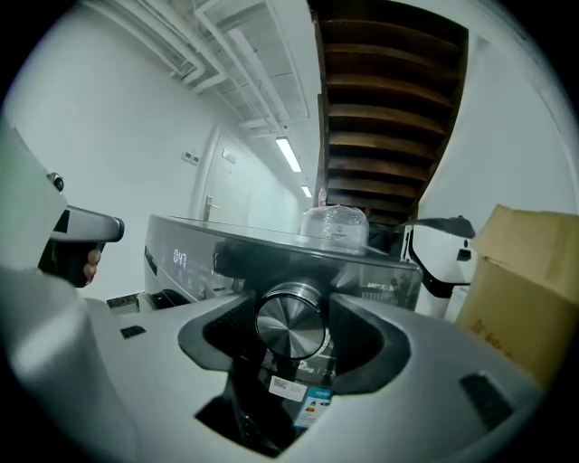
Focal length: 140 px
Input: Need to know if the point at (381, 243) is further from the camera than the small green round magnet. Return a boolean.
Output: This image doesn't seem to have a small green round magnet in it.
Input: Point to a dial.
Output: (291, 328)
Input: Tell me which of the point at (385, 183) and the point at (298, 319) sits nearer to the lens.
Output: the point at (298, 319)
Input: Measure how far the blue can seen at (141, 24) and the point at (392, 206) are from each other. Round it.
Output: This image doesn't seem to have a blue can in it.
